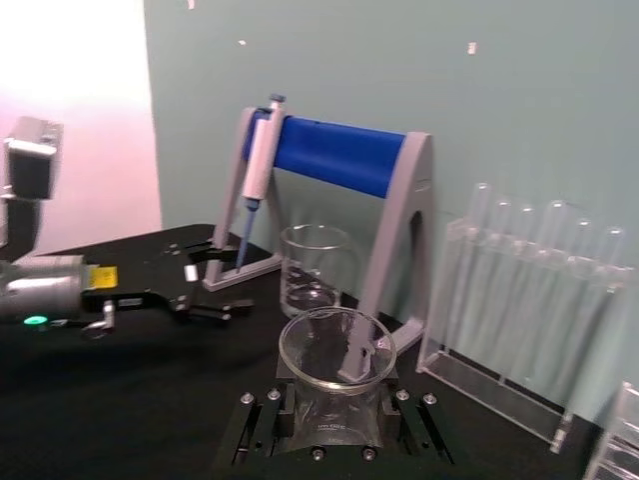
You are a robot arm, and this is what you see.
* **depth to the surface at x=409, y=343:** 500 millimeters
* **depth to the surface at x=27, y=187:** 258 millimeters
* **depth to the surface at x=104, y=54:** 869 millimeters
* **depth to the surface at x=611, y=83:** 340 millimeters
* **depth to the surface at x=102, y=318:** 354 millimeters
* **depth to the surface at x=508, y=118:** 405 millimeters
